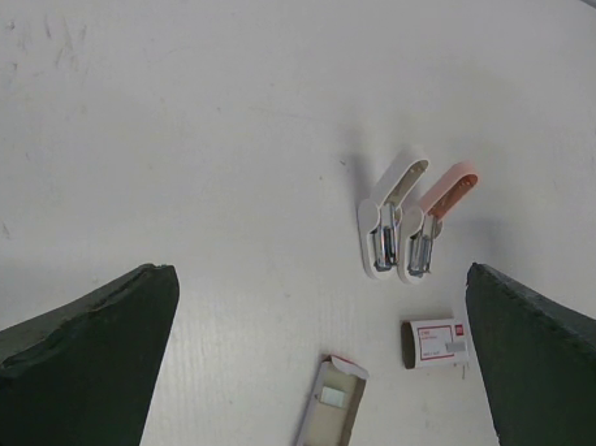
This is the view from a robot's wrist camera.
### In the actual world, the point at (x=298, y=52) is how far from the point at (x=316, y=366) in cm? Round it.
25

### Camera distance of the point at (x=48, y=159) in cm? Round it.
30

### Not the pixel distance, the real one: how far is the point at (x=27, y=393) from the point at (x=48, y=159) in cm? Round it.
26

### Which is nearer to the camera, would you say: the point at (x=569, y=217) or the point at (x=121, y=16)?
point at (x=121, y=16)

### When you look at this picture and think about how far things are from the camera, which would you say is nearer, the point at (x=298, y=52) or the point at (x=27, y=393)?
point at (x=27, y=393)

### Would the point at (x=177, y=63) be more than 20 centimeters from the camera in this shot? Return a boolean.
True

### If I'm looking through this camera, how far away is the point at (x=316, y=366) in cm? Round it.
38

